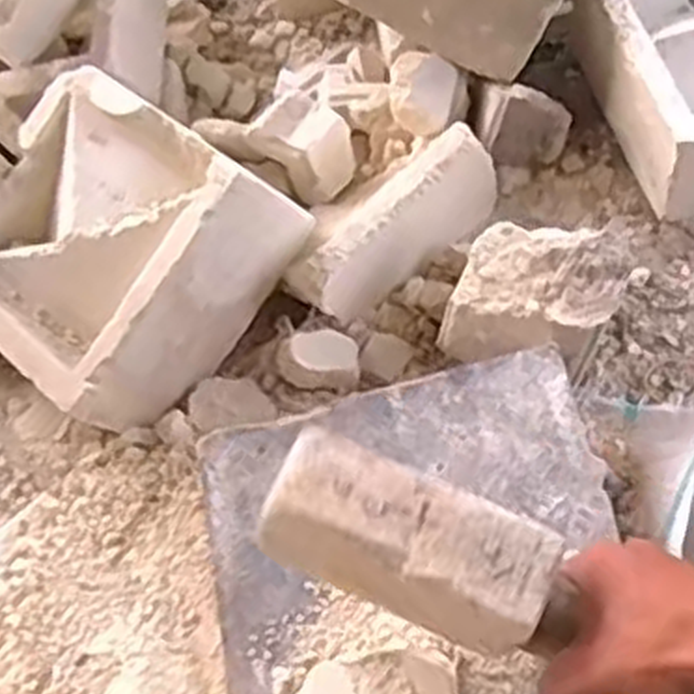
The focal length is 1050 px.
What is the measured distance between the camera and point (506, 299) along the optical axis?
0.695m

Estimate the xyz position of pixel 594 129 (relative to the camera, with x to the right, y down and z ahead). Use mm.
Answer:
(203, -178, 843)

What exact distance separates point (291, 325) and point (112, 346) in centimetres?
13.4

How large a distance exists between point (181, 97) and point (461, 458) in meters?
0.445

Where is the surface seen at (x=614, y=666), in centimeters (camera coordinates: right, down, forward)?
(12.3, 14.7, 47.1)

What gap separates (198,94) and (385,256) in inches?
10.81

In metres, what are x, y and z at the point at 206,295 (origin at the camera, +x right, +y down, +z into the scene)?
(-0.092, -0.035, 0.737)

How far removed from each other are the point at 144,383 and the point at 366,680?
0.268 metres

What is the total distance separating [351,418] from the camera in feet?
2.246

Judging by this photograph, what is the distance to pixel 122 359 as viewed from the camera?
0.719m

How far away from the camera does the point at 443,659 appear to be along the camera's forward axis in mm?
593

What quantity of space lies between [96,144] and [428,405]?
30.7 centimetres

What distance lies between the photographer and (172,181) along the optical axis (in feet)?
2.519

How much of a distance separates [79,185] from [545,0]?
1.174 ft

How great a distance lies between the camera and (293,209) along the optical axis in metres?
0.753

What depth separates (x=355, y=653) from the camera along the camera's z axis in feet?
2.001

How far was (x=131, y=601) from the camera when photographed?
67.7 centimetres

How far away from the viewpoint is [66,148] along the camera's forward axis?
793mm
